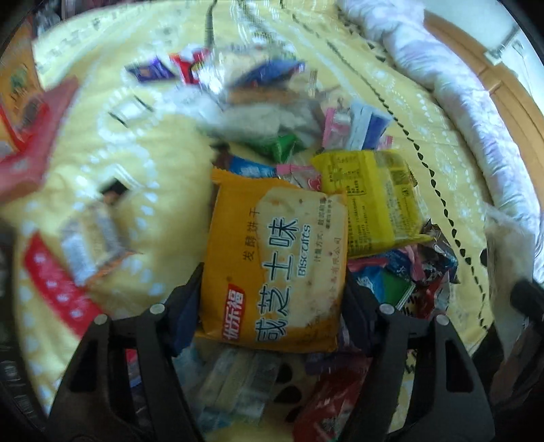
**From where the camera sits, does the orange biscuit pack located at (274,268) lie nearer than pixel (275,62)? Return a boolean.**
true

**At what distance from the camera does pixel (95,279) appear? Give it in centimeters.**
9

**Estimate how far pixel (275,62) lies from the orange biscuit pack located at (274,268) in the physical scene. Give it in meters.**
0.20

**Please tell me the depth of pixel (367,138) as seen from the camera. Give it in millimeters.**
150

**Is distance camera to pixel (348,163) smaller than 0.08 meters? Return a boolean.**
false

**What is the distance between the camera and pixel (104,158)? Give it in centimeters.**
13

